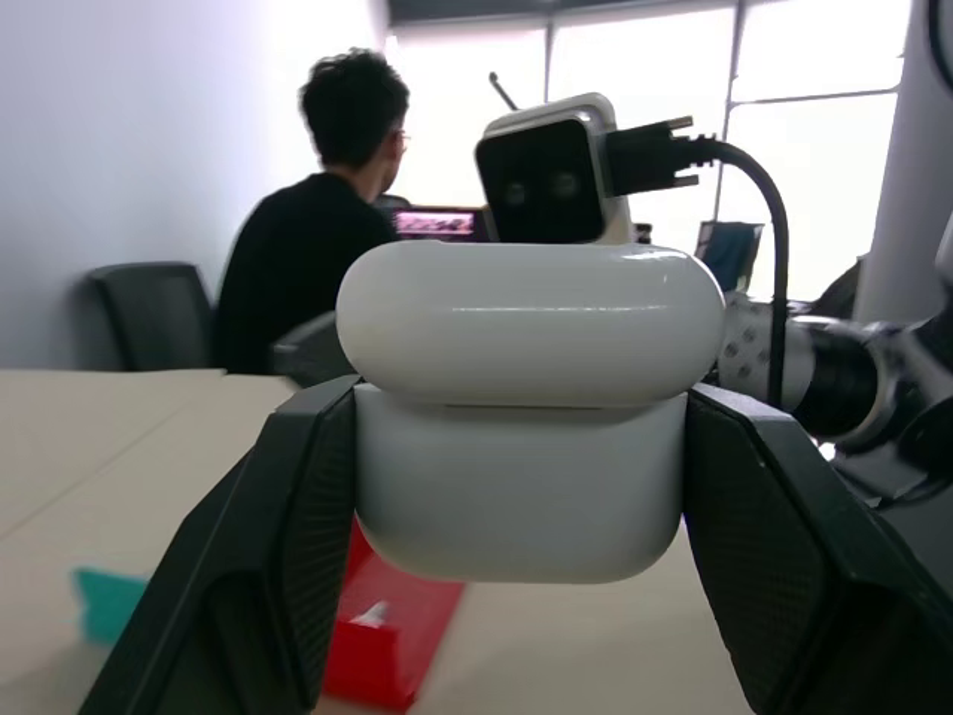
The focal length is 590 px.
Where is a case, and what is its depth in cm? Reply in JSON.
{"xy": [523, 464], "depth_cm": 8.6}
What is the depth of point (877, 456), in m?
0.266
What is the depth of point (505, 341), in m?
0.078
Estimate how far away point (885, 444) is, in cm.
26.2
